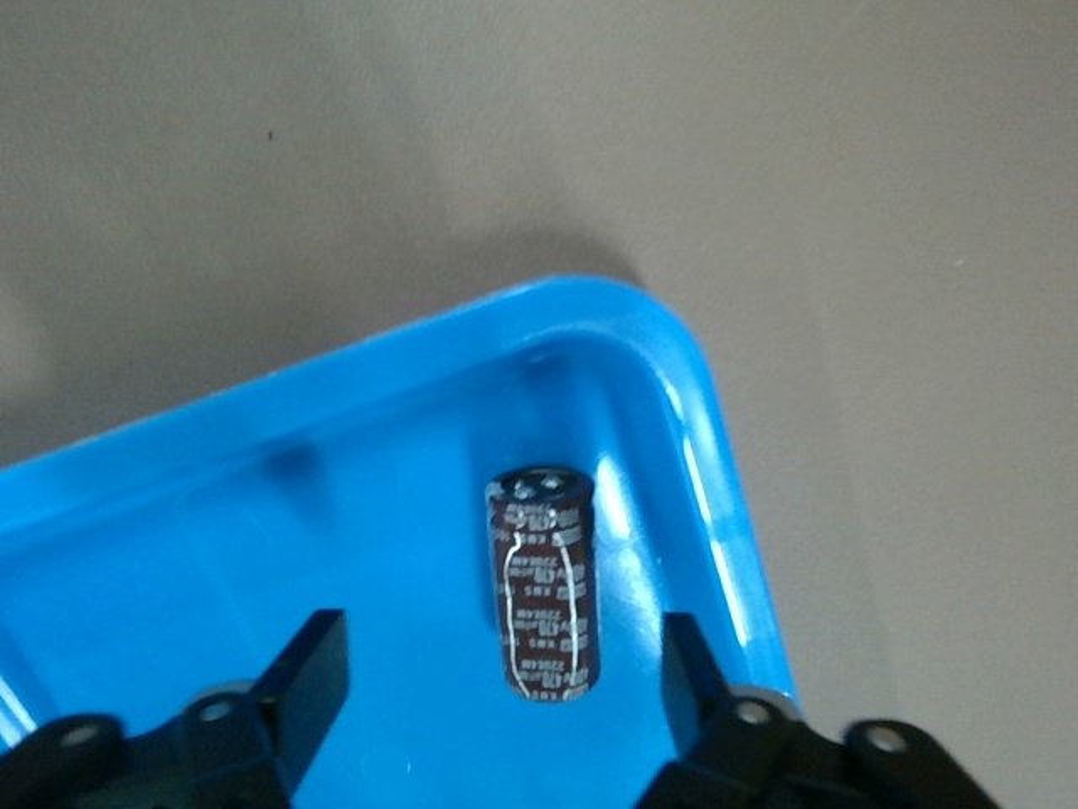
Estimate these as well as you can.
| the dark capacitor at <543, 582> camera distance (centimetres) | 17.4 |
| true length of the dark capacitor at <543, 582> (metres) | 0.068 |
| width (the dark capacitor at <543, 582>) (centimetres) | 2.7 |
